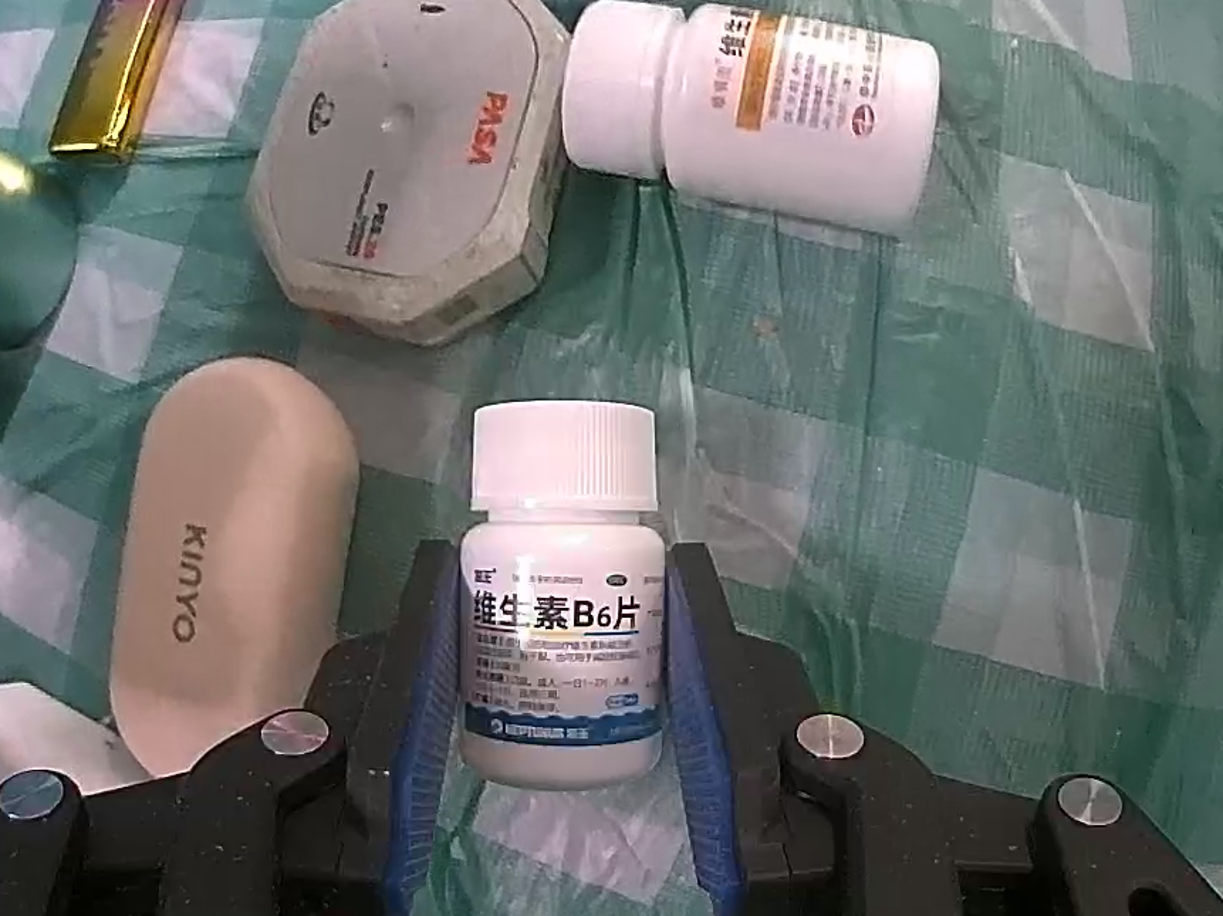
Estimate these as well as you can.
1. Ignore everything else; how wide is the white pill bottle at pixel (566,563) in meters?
0.025
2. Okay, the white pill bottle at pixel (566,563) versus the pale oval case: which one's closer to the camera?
white pill bottle
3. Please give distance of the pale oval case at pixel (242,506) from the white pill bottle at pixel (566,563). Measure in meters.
0.054
